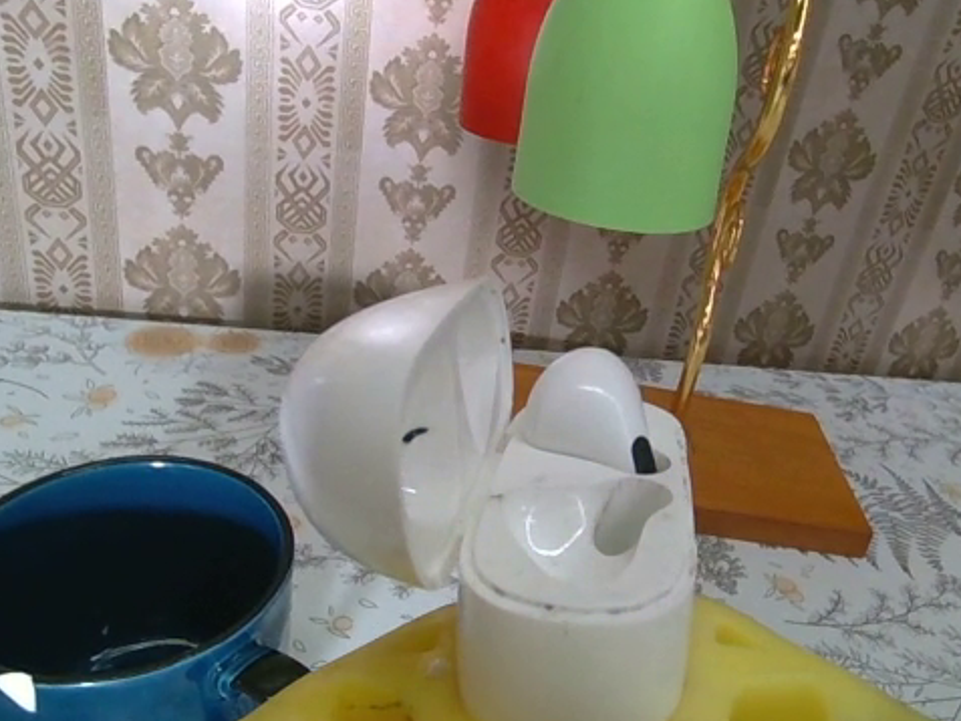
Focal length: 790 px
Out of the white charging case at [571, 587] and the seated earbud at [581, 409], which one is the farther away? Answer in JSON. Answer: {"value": "seated earbud"}
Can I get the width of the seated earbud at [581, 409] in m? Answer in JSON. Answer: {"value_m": 0.012}
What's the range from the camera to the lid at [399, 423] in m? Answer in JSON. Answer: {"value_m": 0.063}
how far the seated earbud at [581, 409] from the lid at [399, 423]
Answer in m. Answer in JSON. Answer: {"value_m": 0.024}
